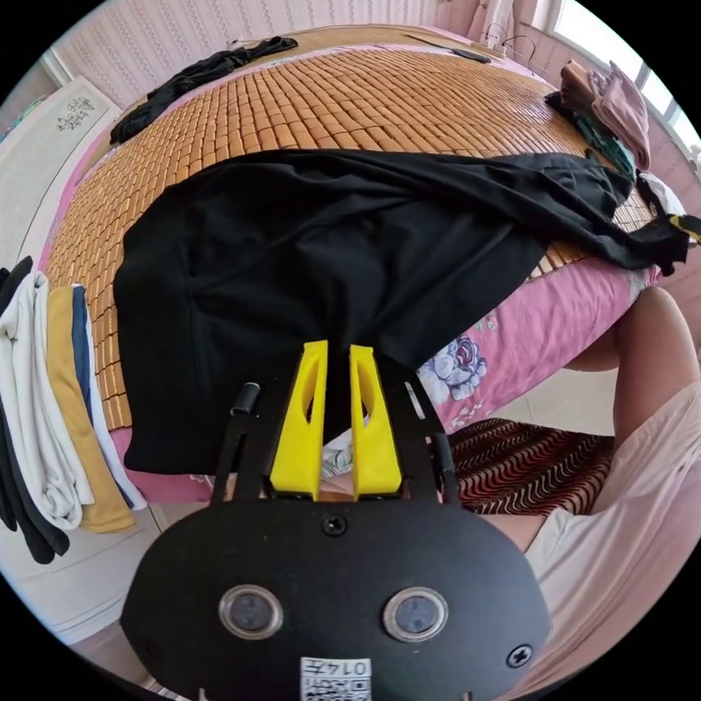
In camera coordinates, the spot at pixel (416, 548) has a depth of 4.1 cm.
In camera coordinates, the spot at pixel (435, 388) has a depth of 19.9 cm.
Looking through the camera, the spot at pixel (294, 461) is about 6.7 cm away.
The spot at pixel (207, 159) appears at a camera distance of 25.3 cm.
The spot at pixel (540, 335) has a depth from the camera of 20.3 cm.
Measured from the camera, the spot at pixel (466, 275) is 20.1 cm away.
